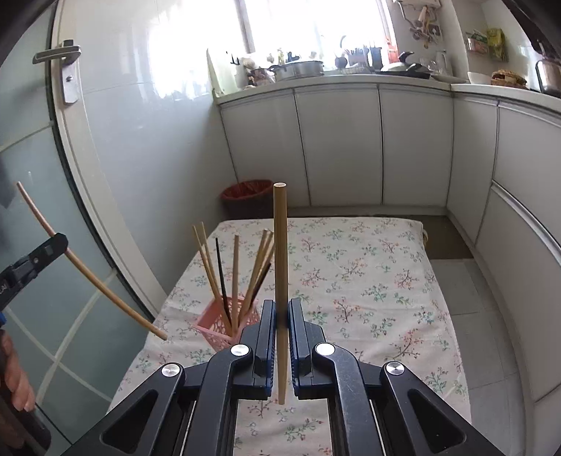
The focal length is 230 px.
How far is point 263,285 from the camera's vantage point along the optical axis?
473 millimetres

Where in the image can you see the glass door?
[76,212]

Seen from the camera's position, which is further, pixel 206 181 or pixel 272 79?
pixel 272 79

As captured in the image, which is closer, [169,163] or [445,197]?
[169,163]

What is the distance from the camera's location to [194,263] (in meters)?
0.579

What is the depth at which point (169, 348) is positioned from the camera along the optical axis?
35.6 cm

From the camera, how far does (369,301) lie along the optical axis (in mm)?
384

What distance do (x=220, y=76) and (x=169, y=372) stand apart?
1.296 meters

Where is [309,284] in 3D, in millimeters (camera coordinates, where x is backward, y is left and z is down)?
(-452, -61, 117)

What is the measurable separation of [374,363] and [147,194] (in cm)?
74.6

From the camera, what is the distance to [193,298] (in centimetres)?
47.0

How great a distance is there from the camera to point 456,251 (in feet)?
2.754

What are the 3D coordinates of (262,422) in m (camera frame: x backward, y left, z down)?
(-0.227, 0.026, 0.270)

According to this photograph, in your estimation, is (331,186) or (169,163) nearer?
(169,163)

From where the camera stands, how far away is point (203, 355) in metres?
0.342

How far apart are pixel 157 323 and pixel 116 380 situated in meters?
0.201

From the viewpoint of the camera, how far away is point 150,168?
0.637 meters

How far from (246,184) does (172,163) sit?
18.84 inches

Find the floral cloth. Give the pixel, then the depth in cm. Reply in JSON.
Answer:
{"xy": [373, 277], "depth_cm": 43.4}
